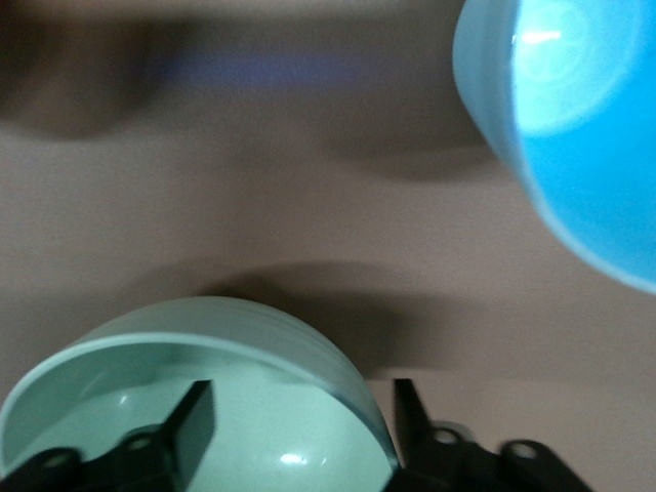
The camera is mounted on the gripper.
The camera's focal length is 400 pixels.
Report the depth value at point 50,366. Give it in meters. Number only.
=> 0.120
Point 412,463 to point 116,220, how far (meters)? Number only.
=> 0.141
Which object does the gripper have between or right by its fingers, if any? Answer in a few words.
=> A pale green bowl or cup
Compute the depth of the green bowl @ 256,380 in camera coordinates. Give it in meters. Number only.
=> 0.189
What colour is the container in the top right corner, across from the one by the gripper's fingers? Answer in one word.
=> Blue
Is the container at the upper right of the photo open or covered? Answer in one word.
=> Open
